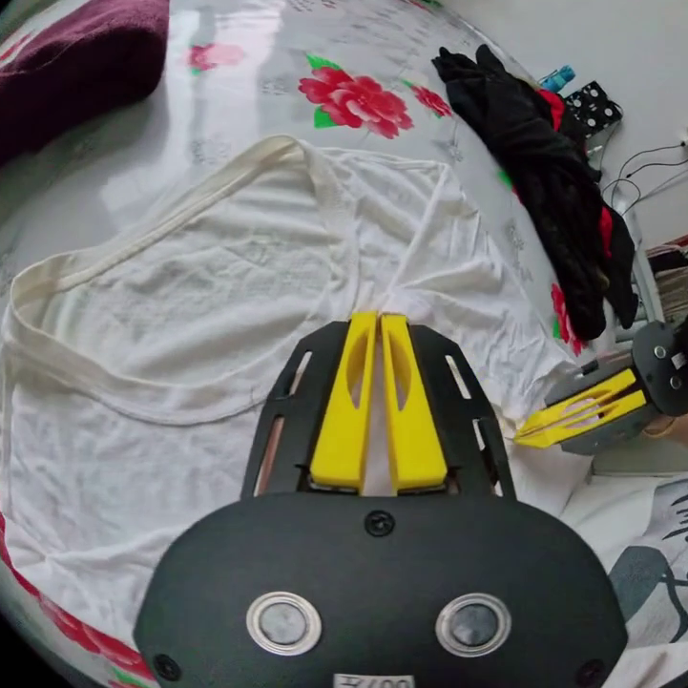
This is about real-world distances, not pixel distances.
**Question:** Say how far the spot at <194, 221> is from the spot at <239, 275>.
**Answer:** About 6.0 cm, straight-line.

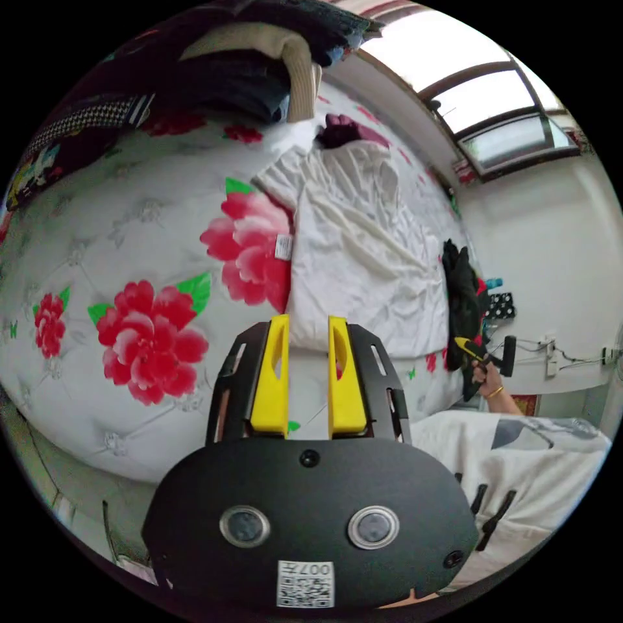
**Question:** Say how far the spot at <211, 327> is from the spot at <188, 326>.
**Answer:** About 3.2 cm, straight-line.

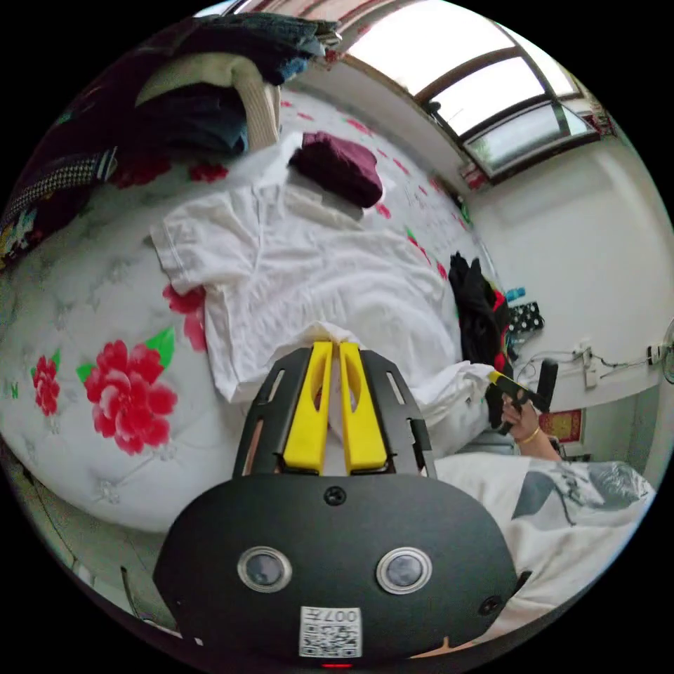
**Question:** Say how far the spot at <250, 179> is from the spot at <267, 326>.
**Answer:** About 39.3 cm, straight-line.

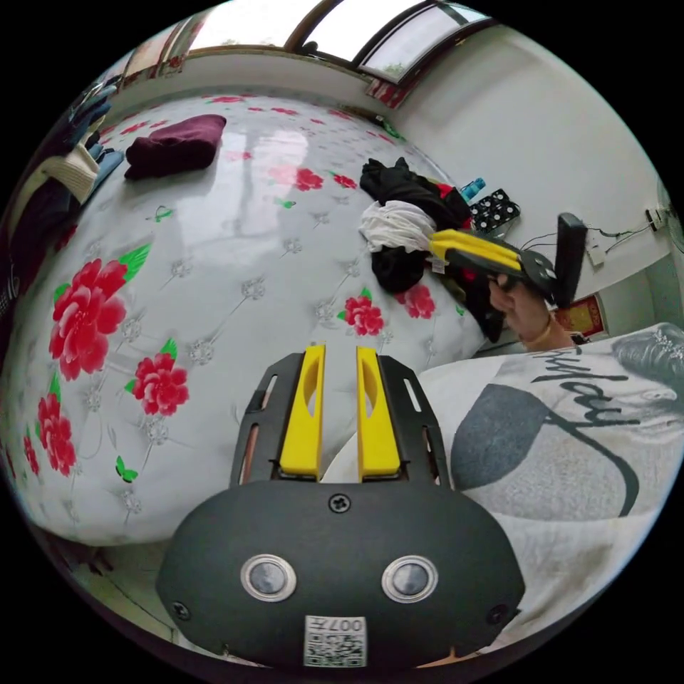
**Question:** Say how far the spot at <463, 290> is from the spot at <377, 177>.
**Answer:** About 53.1 cm, straight-line.

